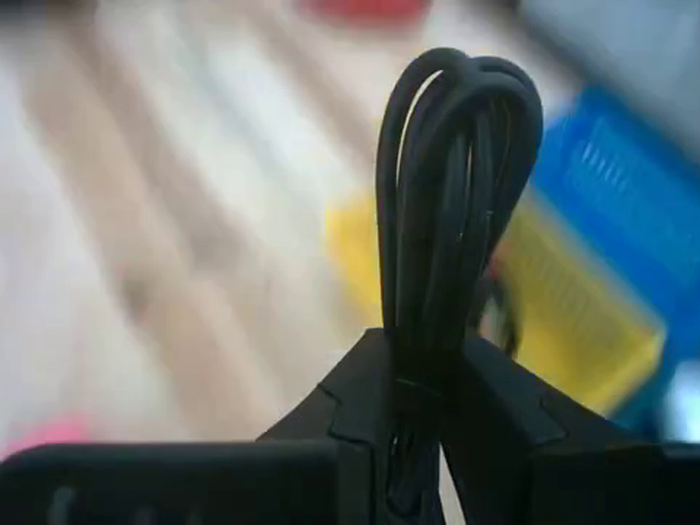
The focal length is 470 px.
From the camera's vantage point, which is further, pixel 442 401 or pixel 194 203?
pixel 194 203

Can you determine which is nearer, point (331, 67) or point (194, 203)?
point (194, 203)

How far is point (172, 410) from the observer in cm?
24.3

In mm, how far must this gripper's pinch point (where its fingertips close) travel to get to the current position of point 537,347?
192

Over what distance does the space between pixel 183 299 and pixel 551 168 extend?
0.895 feet

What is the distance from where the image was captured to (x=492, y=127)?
0.289ft

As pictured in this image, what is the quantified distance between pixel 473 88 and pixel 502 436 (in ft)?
0.20

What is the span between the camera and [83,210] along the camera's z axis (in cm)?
29.4

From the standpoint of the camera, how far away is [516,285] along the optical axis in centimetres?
28.2

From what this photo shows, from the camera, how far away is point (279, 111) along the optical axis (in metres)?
0.35

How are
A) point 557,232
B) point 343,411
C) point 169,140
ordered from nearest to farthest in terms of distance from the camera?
1. point 343,411
2. point 557,232
3. point 169,140

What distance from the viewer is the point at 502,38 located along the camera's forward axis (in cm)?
43.1

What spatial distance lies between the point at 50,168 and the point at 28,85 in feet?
0.26

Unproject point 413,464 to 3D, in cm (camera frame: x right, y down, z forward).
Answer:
(1.3, 4.1, 9.6)

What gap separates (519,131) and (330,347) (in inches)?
7.74

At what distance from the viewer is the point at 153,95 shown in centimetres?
34.6

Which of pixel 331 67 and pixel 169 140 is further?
pixel 331 67

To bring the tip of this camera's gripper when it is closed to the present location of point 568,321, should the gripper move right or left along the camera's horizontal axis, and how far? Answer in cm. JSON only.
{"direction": "right", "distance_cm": 10.8}

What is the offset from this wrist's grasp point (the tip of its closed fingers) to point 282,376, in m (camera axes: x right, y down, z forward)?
(-0.052, 0.042, 0.149)

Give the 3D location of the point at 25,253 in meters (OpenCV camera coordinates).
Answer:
(-0.183, -0.005, 0.276)

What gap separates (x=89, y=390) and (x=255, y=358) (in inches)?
3.24

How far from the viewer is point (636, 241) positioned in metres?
0.33

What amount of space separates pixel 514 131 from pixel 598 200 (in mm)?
294

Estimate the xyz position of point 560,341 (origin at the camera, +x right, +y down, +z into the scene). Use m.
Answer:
(0.124, 0.047, 0.272)

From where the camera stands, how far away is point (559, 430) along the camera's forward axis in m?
0.06

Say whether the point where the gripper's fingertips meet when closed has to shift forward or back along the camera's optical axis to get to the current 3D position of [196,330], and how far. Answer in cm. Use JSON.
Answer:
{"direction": "forward", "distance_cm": 15.6}

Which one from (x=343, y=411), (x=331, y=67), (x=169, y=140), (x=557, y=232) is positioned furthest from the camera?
(x=331, y=67)
